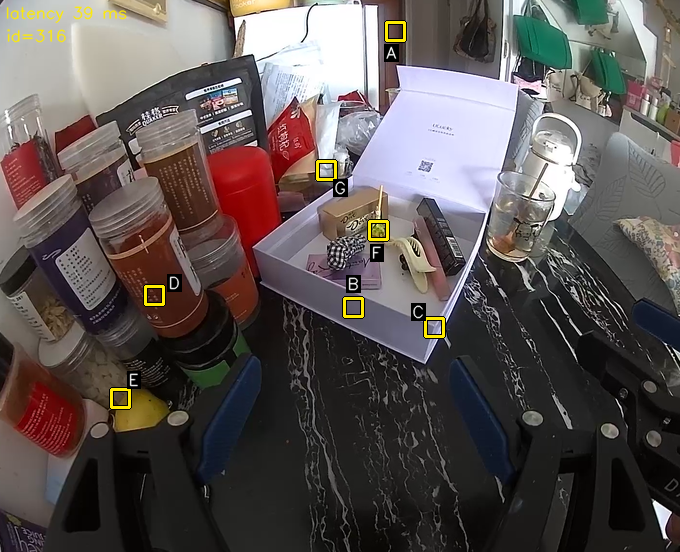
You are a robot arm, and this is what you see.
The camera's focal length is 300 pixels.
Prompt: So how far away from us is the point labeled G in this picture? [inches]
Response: 19.4

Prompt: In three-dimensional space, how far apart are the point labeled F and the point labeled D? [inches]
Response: 11.6

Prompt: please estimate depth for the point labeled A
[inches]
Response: 111.7

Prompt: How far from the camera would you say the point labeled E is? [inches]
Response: 8.8

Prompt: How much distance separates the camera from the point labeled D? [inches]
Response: 7.3

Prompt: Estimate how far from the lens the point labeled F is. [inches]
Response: 15.8

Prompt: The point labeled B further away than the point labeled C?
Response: yes

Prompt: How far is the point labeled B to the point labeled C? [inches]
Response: 3.3

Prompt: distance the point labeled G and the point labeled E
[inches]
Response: 17.9

